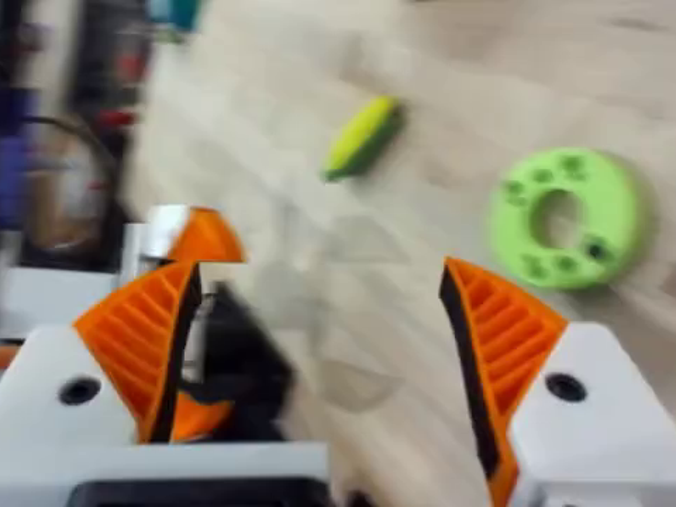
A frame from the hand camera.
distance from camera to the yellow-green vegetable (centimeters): 44.3
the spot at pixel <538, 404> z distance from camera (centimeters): 9.0
